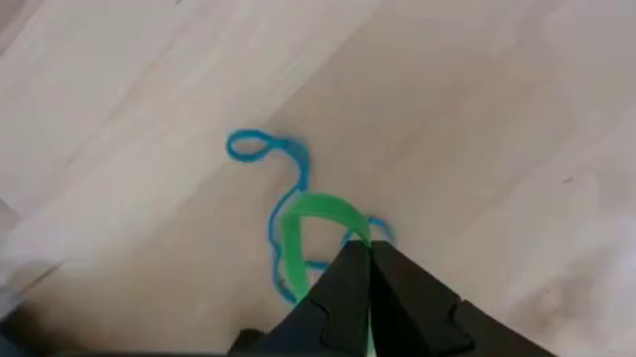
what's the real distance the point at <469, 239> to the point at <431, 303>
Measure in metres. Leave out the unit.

0.14

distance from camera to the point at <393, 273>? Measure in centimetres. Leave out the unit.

8

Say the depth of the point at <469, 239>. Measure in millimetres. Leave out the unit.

199

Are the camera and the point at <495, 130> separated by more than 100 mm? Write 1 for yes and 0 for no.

1

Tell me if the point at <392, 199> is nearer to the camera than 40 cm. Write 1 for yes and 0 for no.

1

